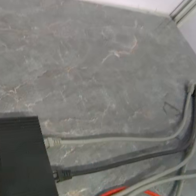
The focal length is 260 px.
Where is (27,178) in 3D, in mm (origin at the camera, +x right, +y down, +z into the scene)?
(-86, 89, 313)

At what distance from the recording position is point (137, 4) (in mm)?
790

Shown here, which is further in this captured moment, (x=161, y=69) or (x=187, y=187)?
(x=161, y=69)

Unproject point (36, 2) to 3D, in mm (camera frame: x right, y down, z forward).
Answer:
(-133, -195, 544)

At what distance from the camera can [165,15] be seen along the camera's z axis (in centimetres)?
88.9

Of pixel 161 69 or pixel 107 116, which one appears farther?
pixel 161 69

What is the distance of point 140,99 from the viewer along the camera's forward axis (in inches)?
22.30

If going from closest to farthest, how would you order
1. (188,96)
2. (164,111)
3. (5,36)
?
(5,36) < (164,111) < (188,96)

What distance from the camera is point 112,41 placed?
0.62 metres

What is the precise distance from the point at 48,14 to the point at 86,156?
29.4 cm

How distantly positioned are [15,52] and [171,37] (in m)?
0.50

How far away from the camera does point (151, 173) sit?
1.568 feet

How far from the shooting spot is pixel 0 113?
362 mm

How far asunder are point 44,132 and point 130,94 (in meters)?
0.22

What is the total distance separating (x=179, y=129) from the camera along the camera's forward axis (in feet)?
1.90

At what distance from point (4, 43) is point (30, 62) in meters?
0.06

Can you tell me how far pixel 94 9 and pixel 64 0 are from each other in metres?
0.09

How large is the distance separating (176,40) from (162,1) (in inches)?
5.22

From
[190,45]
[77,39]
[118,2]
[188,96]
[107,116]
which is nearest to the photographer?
[107,116]

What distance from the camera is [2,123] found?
326 mm

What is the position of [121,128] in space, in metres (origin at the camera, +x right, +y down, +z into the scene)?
(0.035, 0.048, 0.490)

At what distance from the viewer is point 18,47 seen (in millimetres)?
448
